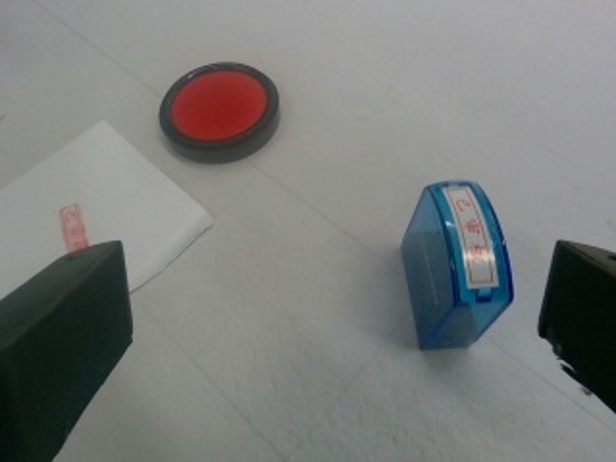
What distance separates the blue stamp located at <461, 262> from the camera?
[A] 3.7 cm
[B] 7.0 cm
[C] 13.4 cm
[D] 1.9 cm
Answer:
C
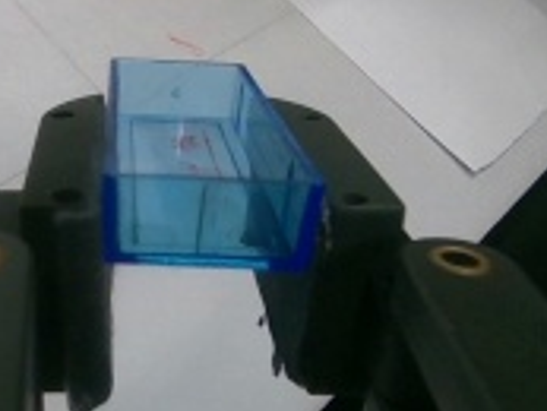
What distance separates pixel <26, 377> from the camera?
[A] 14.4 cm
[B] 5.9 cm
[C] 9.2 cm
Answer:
B
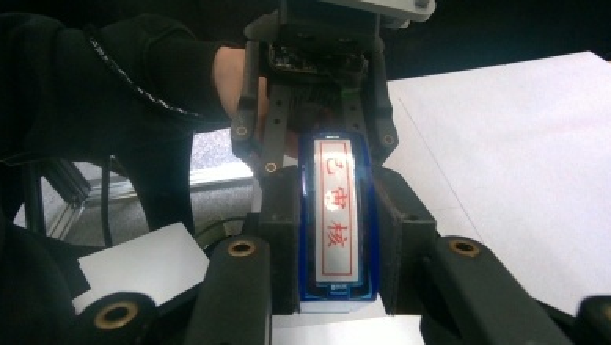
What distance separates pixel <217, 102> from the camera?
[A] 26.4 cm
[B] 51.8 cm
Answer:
A
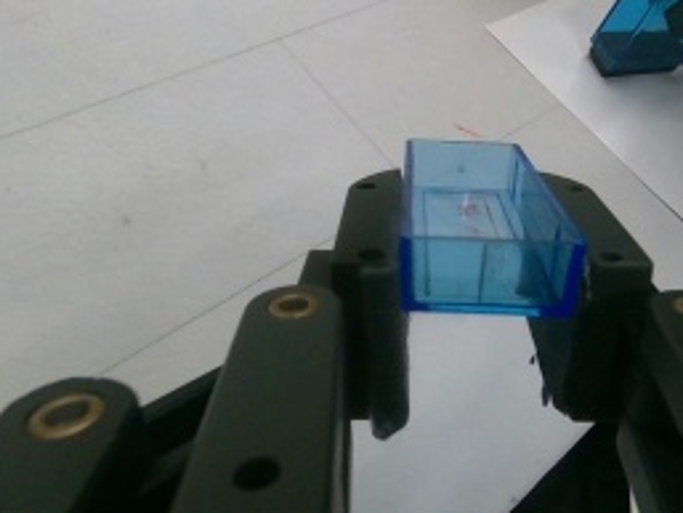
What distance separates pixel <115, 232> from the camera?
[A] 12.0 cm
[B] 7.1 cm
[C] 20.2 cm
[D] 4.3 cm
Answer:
C
